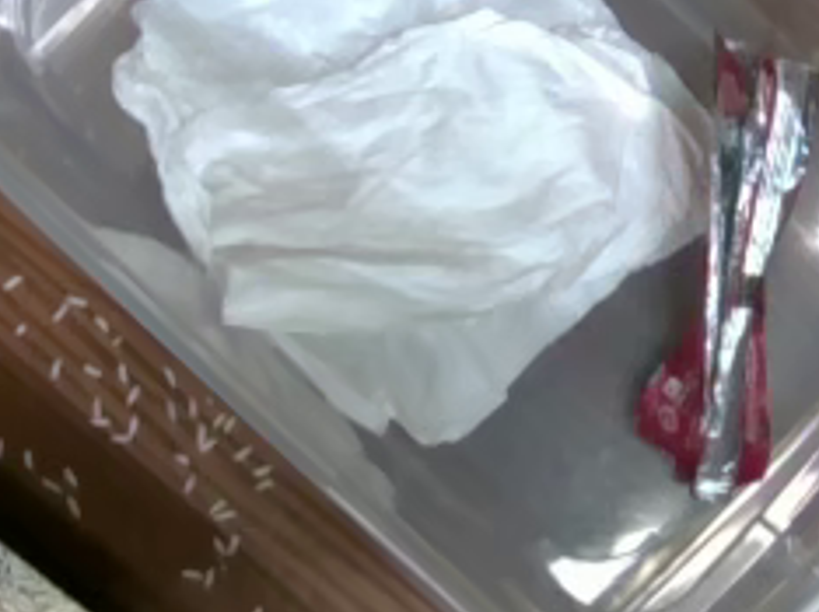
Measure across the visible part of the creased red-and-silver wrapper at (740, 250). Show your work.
Physical size ≈ 12.6 cm
Opposite edges: (693, 489), (778, 60)
Apparent size = sqrt((778 - 693)^2 + (489 - 60)^2) = 437 px
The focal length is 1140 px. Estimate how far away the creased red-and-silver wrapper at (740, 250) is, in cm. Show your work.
Distance from the camera = focal length * physical size / apparent size = 1140 * 12.6 / 437 = 32.9 cm
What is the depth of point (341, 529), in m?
0.369
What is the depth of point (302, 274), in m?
0.308
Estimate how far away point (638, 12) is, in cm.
36.6
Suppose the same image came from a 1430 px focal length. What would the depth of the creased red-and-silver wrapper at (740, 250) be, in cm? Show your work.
Distance from the camera = focal length * physical size / apparent size = 1430 * 12.6 / 437 = 41.2 cm
